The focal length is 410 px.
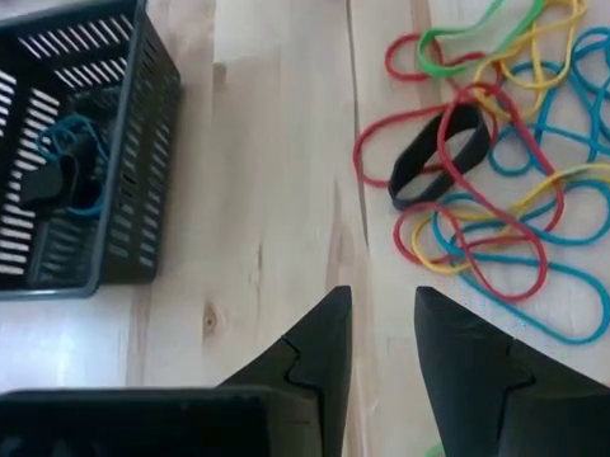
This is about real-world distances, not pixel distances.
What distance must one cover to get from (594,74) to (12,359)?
340 mm

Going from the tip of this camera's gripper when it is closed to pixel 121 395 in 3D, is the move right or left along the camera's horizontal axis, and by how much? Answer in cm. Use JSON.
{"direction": "left", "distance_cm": 3.7}

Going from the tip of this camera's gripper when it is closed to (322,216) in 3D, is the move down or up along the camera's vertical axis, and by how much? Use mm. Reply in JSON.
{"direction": "up", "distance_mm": 26}

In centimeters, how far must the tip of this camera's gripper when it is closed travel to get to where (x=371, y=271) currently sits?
8.4

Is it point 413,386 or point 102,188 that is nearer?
point 413,386

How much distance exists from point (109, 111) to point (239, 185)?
108 millimetres

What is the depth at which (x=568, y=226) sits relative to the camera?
0.547ft

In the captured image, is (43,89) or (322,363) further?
(43,89)

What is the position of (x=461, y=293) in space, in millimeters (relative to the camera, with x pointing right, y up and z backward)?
(69, -29, -175)

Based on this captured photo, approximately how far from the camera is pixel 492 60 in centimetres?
19.7

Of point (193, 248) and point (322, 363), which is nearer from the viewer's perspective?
point (322, 363)

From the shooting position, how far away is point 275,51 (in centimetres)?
24.5

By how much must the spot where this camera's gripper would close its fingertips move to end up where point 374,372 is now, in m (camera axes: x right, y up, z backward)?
(0.009, -0.044, -0.071)

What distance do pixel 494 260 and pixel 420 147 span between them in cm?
6.1

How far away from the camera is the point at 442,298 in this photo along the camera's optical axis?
93mm

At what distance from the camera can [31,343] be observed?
24.5cm

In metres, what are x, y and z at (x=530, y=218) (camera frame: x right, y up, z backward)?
(0.100, 0.004, -0.173)

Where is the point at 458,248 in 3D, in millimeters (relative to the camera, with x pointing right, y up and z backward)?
(68, -9, -177)

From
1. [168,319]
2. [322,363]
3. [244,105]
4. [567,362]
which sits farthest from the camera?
[244,105]

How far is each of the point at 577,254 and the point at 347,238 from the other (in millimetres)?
102

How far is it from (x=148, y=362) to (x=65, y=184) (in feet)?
0.36

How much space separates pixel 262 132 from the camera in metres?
0.23

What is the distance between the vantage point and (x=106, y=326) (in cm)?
23.2

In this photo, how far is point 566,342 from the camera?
155mm

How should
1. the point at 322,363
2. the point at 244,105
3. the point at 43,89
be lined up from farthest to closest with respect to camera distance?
the point at 43,89, the point at 244,105, the point at 322,363

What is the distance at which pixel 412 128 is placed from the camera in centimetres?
20.3
